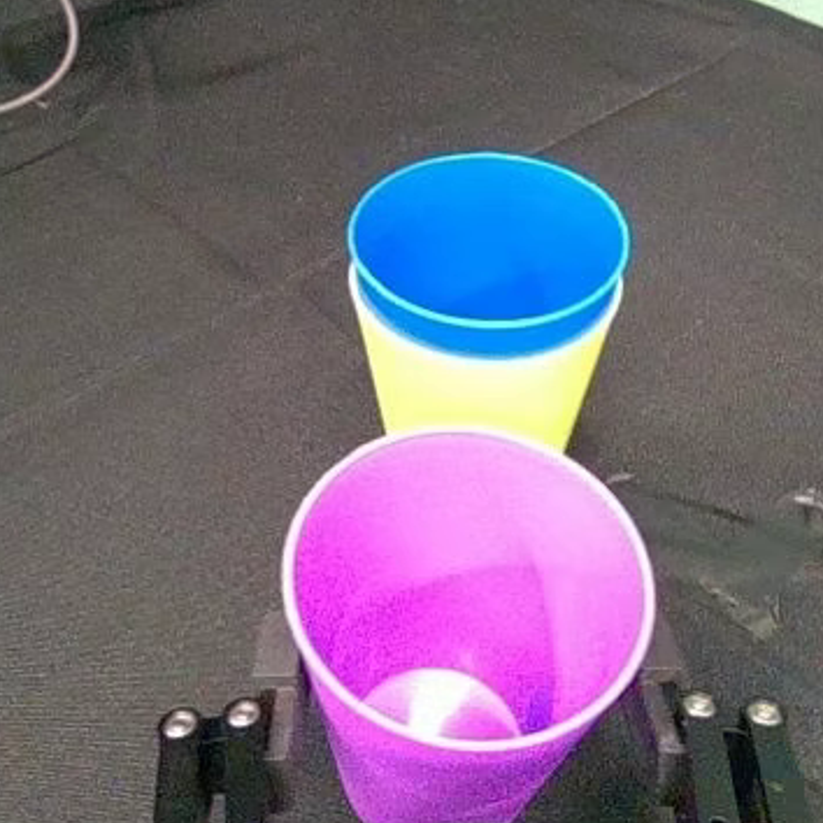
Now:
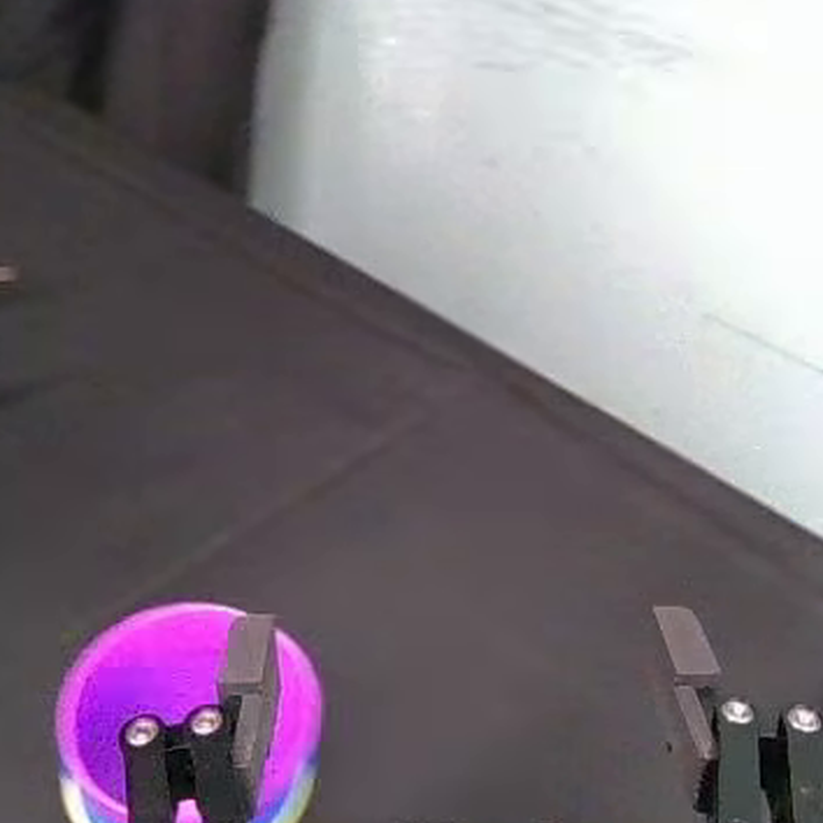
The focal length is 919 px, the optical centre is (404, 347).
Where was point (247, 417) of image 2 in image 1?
[497, 75]
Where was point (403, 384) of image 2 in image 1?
[670, 43]
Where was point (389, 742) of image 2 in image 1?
[688, 357]
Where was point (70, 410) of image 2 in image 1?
[311, 73]
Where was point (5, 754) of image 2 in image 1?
[277, 353]
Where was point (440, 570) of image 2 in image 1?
[732, 207]
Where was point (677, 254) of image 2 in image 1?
out of view
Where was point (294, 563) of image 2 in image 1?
hidden
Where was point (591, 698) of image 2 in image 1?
out of view
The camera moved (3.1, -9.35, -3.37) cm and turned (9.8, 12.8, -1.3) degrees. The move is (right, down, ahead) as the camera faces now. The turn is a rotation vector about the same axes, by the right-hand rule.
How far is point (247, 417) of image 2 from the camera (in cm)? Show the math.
In image 1: (497, 75)
Lens distortion: small
Corrected for the turn = (497, 75) rotated by (-9.8, -12.8, 1.3) degrees = (295, 239)
Shift in y = 239 - 417 = -178 px
Pixels from centre = 239 - 347 = -108 px
Depth = (focal length · move down - pixels from centre · move ahead) / shift = (919 · (-9.35) - (-108) · (-3.37)) / (-178) = (-8592.65 - 363.96) / (-178) = -8956.61 / (-178) = 50.3 cm
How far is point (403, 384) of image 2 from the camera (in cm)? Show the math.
In image 1: (670, 43)
Lens distortion: small
Corrected for the turn = (670, 43) rotated by (-9.8, -12.8, 1.3) degrees = (456, 221)
Shift in y = 221 - 384 = -163 px
Pixels from centre = 221 - 347 = -126 px
Depth = (focal length · move down - pixels from centre · move ahead) / shift = (919 · (-9.35) - (-126) · (-3.37)) / (-163) = (-8592.65 - 424.62) / (-163) = -9017.27 / (-163) = 55.3 cm
